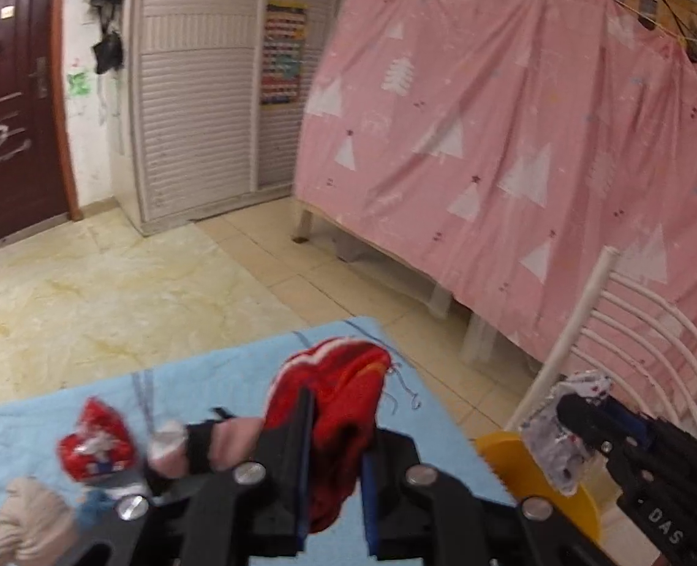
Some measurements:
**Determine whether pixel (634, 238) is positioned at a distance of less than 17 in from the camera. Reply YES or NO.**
NO

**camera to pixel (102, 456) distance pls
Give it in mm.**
204

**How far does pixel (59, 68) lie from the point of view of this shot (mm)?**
1460

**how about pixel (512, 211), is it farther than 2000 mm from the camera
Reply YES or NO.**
NO

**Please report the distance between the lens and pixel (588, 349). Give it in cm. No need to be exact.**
53

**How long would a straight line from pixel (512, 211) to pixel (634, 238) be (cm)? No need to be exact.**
47

